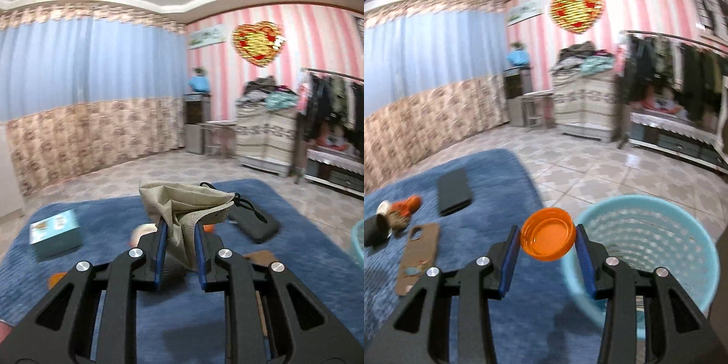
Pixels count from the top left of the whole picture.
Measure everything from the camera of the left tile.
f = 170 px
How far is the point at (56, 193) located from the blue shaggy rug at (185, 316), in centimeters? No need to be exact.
approx 207 cm

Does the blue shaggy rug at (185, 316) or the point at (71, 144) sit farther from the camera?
That would be the point at (71, 144).

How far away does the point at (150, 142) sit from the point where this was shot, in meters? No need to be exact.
The camera is 2.79 m from the point at (150, 142).

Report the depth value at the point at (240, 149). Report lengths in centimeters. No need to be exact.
Roughly 218 cm from the viewpoint.

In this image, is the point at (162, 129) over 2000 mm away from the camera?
yes

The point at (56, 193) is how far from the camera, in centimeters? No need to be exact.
Maybe 163 cm.

